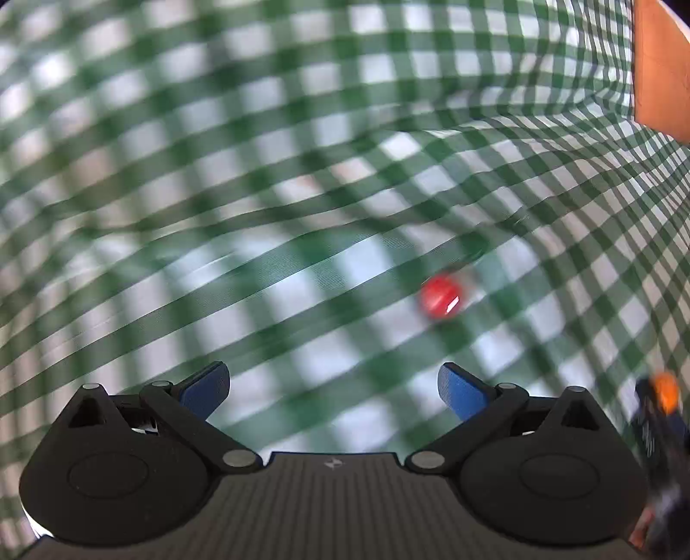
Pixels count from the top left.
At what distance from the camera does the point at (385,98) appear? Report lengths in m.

0.302 m

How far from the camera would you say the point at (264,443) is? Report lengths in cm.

19.6 cm

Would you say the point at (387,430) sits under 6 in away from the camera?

No

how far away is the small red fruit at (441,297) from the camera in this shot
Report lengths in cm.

22.6 cm

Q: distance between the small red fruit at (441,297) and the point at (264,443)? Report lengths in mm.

163 mm

